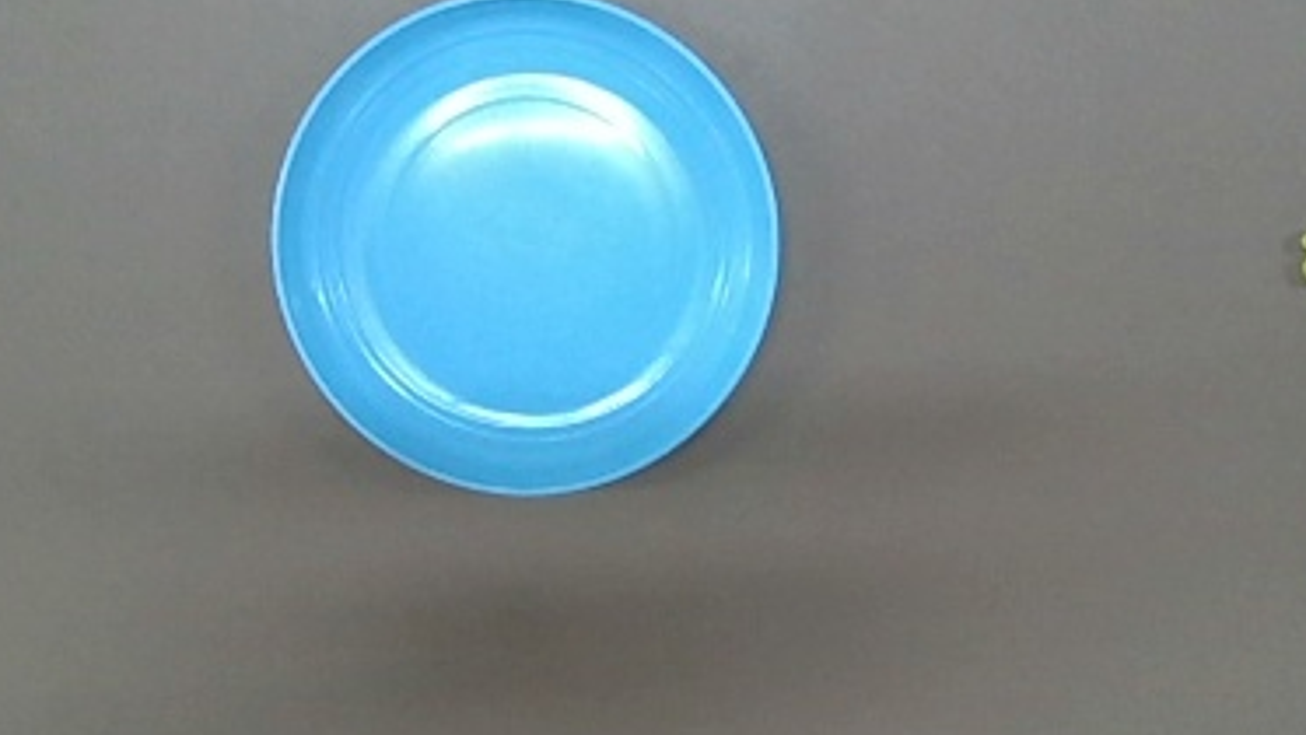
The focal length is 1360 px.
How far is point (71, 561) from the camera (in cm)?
56.7
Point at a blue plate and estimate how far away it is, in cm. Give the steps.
Location: (526, 208)
Edge pixels: (274, 241), (779, 241)
Size in pixels = 779 − 274 = 505 px
Actual size ≈ 19.7 cm
Distance from the camera = focal length × actual size / size in pixels = 1360 × 19.7 / 505 = 53.1 cm
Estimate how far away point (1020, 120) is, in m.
0.548
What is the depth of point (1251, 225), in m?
0.556
